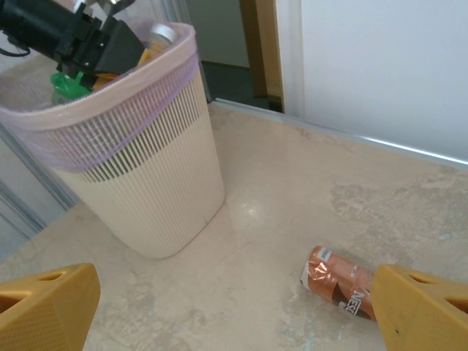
Where does the orange-labelled bottle lie vertically with respect to the gripper's line of approach, according to the wrist camera? Roughly is fine.
Target offset 20 cm down.

Should the TCP slide left or right to align with the orange-labelled bottle?
Right, as far as I can tell.

sideways offset the bag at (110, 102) vs gripper
Roughly is fine.
Roughly 13 cm to the left.

From the tips of the fingers, how far forward along the approach axis is the bag? Roughly is fine.
22 cm from the fingertips.

